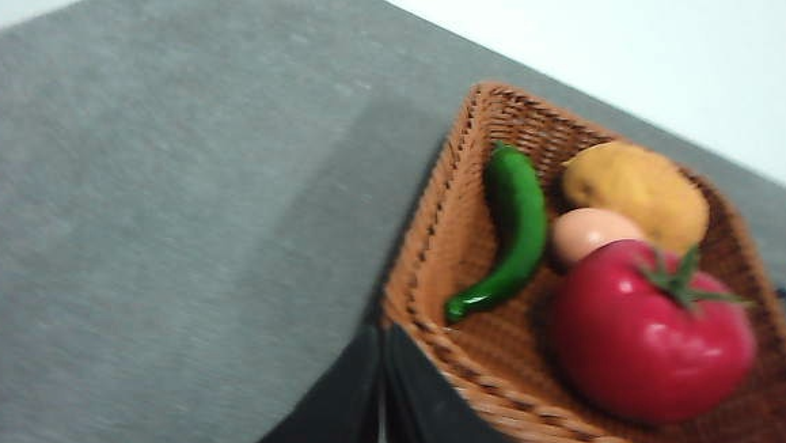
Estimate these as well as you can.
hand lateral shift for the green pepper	7.9 cm to the right
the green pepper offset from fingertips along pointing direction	24.1 cm
